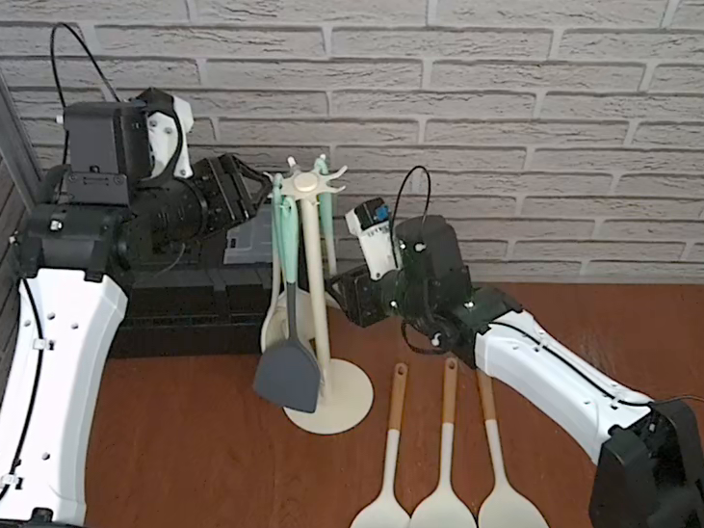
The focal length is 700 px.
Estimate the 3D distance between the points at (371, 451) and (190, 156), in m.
0.516
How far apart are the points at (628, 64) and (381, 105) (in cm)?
34.6
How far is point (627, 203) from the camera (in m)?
1.153
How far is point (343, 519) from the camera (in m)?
0.941
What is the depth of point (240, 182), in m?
0.668
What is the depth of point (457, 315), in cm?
72.3
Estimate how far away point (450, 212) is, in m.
1.142
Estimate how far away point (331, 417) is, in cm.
104.7
